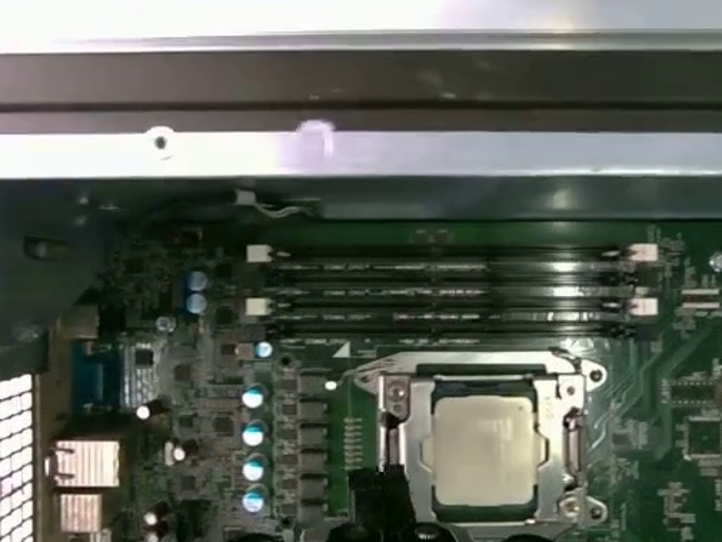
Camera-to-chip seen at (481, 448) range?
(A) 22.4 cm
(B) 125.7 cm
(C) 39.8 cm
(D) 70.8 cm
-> (A)
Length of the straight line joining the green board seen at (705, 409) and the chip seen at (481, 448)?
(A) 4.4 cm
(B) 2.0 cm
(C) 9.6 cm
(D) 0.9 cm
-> (C)
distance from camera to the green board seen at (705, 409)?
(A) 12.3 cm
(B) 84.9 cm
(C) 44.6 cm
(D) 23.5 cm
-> (D)
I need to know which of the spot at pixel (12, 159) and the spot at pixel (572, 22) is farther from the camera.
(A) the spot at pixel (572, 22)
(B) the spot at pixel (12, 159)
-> (A)
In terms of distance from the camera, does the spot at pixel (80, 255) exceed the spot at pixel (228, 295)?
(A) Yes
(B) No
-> (B)
